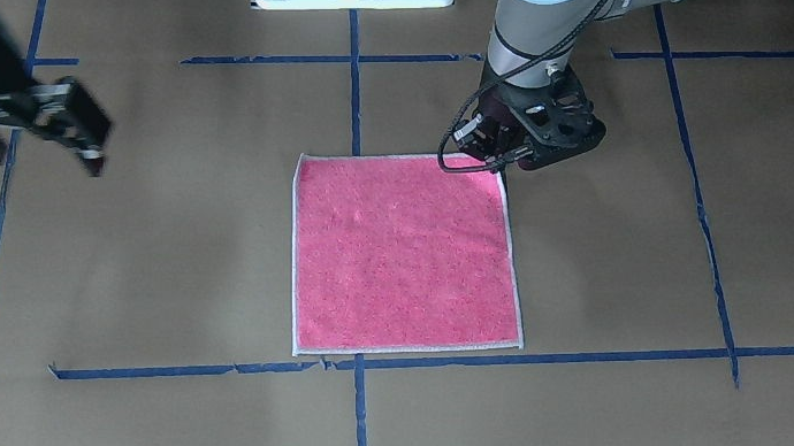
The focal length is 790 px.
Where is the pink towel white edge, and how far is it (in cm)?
(391, 253), 88.6 cm
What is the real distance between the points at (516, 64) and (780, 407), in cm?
46.1
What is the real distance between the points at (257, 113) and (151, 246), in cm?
20.7
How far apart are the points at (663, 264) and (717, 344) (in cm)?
10.4
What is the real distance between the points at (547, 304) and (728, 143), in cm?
32.2
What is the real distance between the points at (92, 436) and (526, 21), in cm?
57.3
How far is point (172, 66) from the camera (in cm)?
97.4
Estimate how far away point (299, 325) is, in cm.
84.9
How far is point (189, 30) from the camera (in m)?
1.008
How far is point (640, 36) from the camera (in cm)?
102.6
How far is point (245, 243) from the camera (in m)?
0.887
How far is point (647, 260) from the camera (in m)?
0.896
